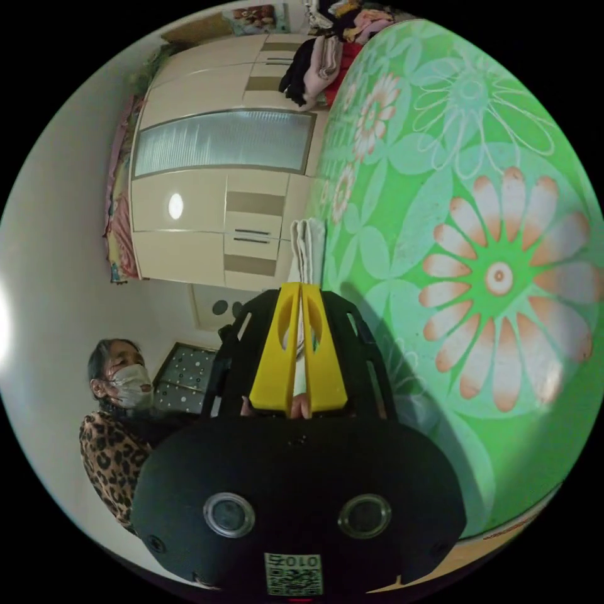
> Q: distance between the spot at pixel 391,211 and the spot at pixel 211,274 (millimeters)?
Estimated: 1833mm.
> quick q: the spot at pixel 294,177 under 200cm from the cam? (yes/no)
yes
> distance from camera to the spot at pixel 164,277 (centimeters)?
Looks like 160.3cm.
